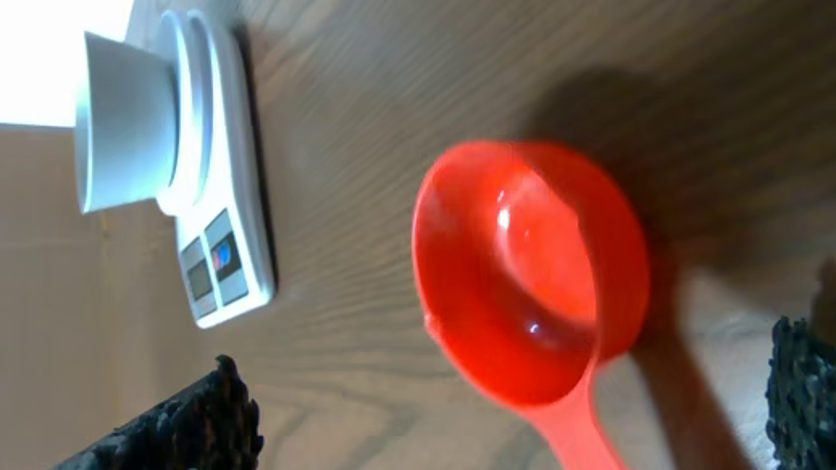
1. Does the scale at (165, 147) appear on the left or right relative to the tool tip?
left
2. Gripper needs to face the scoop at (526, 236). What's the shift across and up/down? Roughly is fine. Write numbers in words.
right by one centimetre, then up by zero centimetres
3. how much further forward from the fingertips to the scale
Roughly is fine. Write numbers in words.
twenty-four centimetres
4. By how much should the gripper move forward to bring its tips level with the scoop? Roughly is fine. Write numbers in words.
six centimetres
